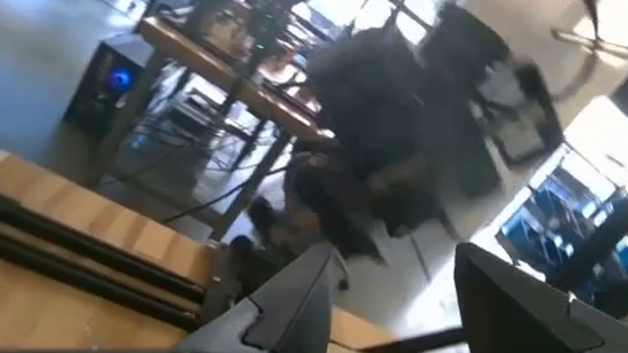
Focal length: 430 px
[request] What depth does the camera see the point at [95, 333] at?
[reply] Maybe 52cm.
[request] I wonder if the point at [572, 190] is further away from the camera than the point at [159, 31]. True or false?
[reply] True
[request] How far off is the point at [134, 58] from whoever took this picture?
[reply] Maybe 224cm.
